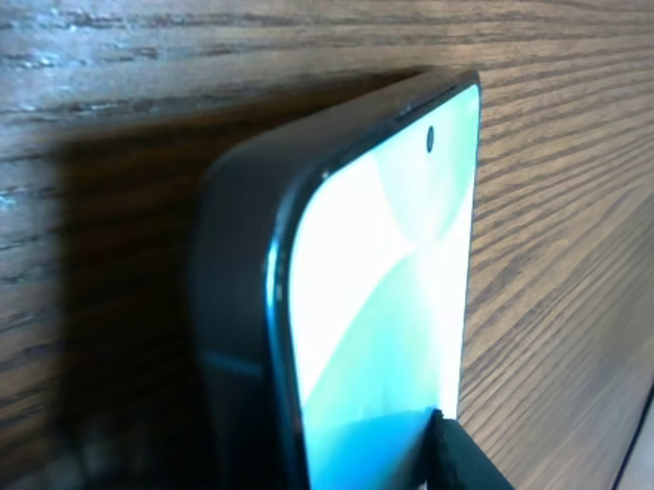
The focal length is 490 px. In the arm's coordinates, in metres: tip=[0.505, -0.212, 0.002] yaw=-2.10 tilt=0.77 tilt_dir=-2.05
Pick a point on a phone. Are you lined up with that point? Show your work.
Phone: pixel (329, 268)
Where the gripper would land if lowered straight down: (374, 438)
Gap right in the picture ≈ -0.019 m
Gap up in the picture ≈ 0.047 m
Picture right, in the arm's axes = (cos(yaw), sin(yaw)) = (cos(-2.10), sin(-2.10)) = (-0.505, -0.863)
Picture up, in the arm's axes = (-sin(yaw), cos(yaw)) = (0.863, -0.505)
Move = gap right * picture right + gap up * picture up = -0.019 * (-0.505, -0.863) + 0.047 * (0.863, -0.505) = (0.050, -0.007) m
New position = tip + move = (0.505, -0.212) + (0.050, -0.007) = (0.555, -0.219) m
Length of the move = sqrt(0.050^2 + (-0.007)^2) = 0.050 m
Lined up (within 0.02 m)? 0.050 >= 0.02, so no
